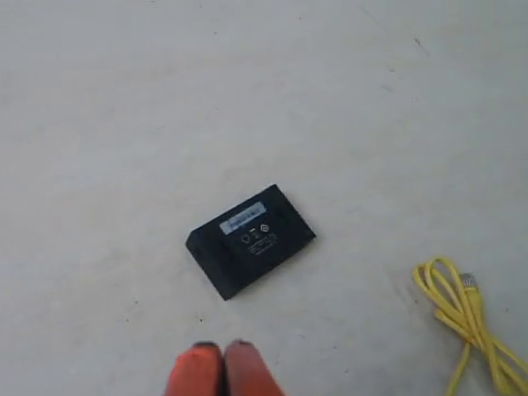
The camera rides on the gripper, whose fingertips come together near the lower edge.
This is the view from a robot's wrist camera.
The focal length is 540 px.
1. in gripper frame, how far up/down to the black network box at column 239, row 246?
68 mm down.
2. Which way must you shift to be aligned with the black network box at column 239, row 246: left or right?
right
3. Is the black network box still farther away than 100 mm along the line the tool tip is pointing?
Yes.
